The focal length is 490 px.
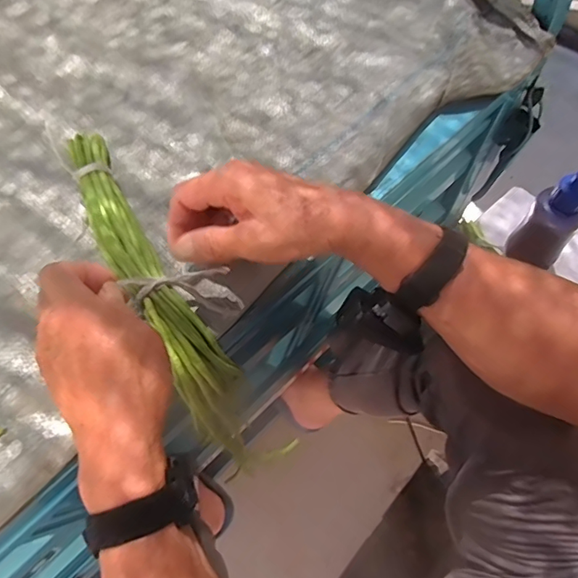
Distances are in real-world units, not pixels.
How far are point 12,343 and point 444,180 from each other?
603mm

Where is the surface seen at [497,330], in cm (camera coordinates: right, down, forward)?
(14.7, 3.0, 34.2)

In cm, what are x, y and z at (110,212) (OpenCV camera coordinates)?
(-15.3, -6.5, 43.7)

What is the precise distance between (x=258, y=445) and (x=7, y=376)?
0.52m

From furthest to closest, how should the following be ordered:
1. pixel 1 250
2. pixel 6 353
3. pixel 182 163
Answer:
1. pixel 182 163
2. pixel 1 250
3. pixel 6 353

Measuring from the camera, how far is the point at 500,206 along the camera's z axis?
1.00 metres

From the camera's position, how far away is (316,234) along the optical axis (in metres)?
0.34

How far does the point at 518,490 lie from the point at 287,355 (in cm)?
33.2

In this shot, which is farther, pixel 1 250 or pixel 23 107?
pixel 23 107

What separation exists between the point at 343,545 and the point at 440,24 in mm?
952

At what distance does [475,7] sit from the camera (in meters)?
0.57

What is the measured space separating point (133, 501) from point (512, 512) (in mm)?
337

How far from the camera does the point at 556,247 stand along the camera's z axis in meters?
0.91

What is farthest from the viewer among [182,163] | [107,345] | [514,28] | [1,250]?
[514,28]

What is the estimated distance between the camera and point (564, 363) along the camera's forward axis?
0.33m

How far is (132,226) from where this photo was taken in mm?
437

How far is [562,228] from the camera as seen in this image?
0.80m

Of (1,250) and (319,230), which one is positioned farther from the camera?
(1,250)

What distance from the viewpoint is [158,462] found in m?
0.29

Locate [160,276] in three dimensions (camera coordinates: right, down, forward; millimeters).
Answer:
(-103, -10, 403)

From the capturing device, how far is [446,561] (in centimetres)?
81.3

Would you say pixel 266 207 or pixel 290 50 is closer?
pixel 266 207

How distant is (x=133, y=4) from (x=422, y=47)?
0.34 metres
